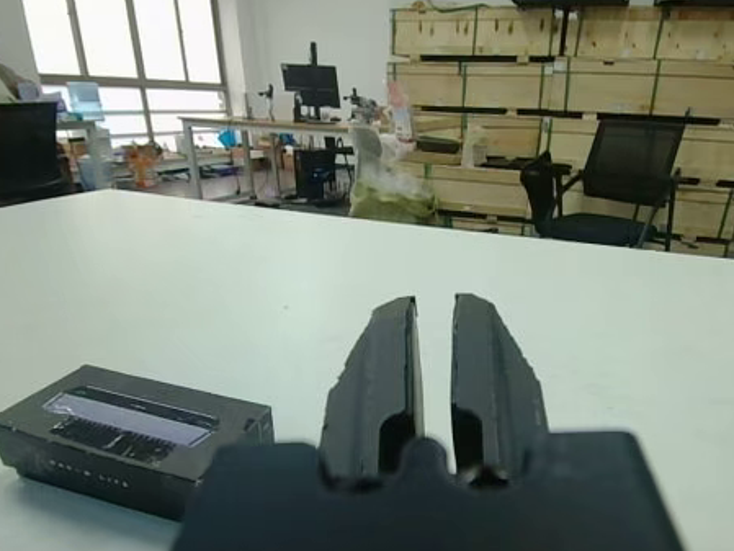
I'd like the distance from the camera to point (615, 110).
About 2.486m from the camera.
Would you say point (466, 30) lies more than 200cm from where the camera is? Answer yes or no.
yes
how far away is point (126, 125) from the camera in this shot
The camera is 4.992m from point (126, 125).
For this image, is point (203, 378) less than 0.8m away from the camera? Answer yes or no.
yes
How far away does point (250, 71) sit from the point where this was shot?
Close to 5.363m.
